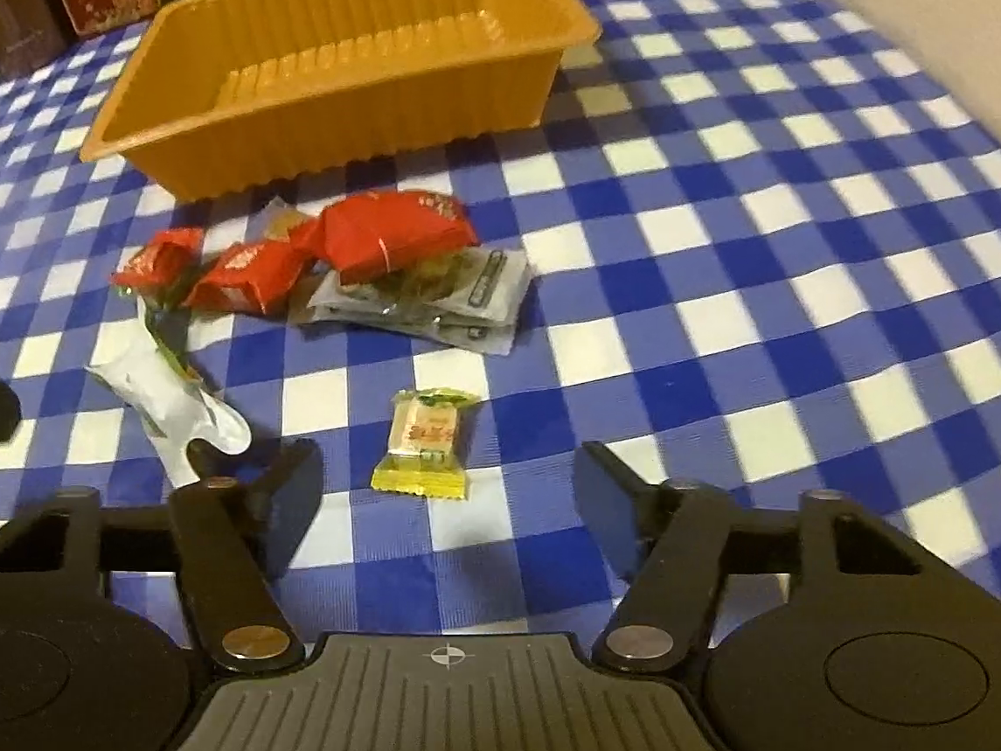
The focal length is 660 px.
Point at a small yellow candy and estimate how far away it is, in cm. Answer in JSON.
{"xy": [427, 443], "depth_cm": 22.2}
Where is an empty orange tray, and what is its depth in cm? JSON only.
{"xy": [360, 128], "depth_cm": 32.9}
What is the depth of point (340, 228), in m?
0.242
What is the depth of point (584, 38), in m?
0.285
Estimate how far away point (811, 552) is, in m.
0.068
